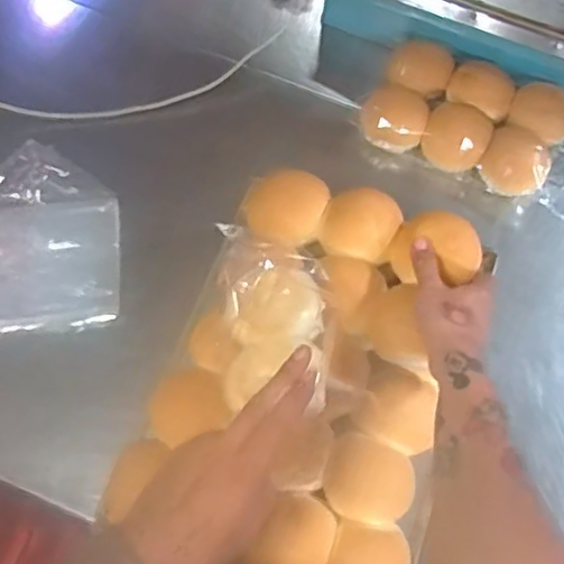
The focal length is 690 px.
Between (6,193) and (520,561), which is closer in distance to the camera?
(520,561)

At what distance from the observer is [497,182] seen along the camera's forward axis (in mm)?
863

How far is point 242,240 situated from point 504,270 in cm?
36.3

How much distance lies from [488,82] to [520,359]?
0.386 meters

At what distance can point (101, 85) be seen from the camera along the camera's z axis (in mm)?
1184

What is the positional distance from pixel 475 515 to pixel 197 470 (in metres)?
0.196

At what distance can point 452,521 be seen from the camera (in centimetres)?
49.2

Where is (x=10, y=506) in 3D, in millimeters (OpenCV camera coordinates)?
(-396, 328, 1069)

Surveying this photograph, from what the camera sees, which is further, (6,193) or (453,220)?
(6,193)

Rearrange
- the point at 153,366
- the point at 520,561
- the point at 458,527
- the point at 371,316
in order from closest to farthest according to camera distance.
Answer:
the point at 520,561
the point at 458,527
the point at 371,316
the point at 153,366

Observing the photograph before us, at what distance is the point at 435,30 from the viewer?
94.4 cm

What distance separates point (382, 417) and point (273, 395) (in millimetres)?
229

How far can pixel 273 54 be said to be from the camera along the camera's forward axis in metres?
0.960

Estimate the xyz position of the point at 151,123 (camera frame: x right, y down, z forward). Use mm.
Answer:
(-178, -218, 953)

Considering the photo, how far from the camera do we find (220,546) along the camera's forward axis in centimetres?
49.1

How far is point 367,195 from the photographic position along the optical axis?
0.739 meters

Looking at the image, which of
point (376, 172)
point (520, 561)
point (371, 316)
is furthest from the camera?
point (376, 172)

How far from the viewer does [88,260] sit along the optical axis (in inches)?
33.31

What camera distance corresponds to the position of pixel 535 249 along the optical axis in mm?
868

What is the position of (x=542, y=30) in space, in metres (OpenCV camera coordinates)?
(0.360, -0.348, 0.909)

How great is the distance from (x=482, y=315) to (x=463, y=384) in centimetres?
8.8

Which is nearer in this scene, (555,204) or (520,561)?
(520,561)

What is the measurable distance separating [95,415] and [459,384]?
45.7 centimetres
